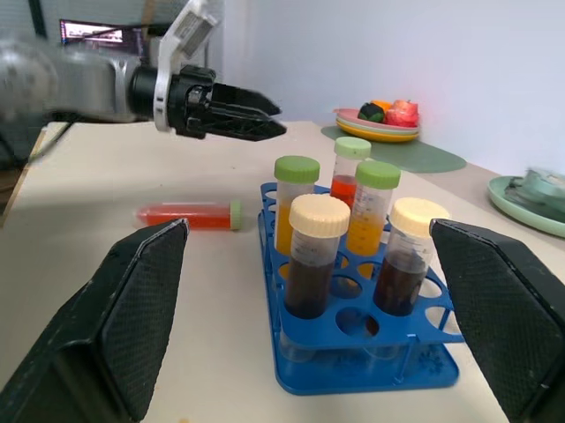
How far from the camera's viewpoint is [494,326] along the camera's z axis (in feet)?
0.238

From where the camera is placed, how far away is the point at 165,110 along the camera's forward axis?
0.320 metres

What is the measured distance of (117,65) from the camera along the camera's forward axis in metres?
0.305

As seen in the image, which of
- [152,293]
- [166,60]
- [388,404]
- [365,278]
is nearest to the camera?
[152,293]

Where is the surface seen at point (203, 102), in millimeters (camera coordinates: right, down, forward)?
(-70, -101, 317)

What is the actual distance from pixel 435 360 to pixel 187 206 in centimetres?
26.7

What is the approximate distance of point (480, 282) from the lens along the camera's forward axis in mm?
78

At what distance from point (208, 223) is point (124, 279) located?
1.035 ft

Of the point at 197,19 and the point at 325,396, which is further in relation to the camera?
the point at 197,19

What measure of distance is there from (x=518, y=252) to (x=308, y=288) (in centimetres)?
14.9

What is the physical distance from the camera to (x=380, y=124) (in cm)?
74.0

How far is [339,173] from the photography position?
33.4cm

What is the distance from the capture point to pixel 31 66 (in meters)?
0.271

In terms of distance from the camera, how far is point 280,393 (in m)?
0.222

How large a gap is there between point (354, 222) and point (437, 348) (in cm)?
11.2

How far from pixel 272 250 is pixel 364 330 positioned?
0.095 m

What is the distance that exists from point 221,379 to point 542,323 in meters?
0.206

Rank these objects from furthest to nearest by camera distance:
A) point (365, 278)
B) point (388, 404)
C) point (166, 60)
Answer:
point (166, 60), point (365, 278), point (388, 404)

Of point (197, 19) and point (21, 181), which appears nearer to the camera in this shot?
point (197, 19)

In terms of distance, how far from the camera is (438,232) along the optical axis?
9.8 centimetres

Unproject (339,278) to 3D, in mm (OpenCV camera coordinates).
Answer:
(45, 50, 268)

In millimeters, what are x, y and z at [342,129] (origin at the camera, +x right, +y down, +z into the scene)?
(151, -203, 851)

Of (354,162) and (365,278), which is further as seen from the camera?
(354,162)
